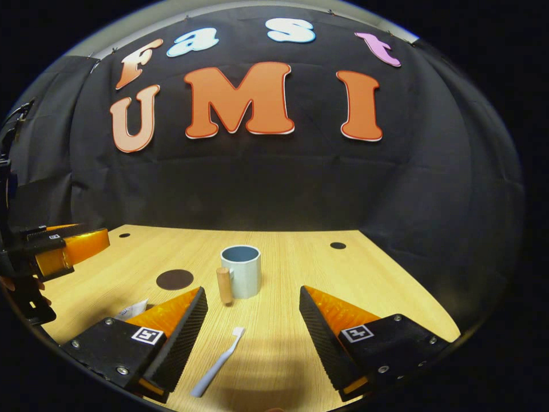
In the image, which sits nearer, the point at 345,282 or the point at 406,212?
the point at 345,282

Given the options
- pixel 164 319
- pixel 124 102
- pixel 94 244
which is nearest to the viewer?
pixel 164 319

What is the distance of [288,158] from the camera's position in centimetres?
57.9

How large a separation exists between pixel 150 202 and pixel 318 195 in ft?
2.25

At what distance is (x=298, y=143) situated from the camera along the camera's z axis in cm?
55.5

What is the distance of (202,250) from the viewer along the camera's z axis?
1.739ft

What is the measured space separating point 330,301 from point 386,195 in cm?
65.2

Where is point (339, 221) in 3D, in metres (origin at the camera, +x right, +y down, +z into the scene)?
(0.255, 0.064, 0.678)

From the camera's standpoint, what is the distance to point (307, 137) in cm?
54.5

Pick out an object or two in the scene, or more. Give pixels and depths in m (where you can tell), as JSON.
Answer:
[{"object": "pale toothbrush", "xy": [219, 363]}, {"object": "cup", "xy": [242, 271], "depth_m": 0.311}, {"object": "coaster", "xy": [174, 279], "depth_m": 0.363}, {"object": "wooden desktop", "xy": [283, 269], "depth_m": 0.444}]

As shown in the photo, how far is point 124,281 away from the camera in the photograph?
0.31m

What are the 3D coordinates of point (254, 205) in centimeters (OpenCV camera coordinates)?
(-7.1, -0.4, 65.9)

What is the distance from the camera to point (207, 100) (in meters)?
0.48

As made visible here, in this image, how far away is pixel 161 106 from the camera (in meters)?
0.49

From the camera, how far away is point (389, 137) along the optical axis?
514mm

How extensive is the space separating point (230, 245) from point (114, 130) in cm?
77.6

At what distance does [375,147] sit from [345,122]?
0.15 m

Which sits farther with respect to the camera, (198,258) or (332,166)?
(332,166)
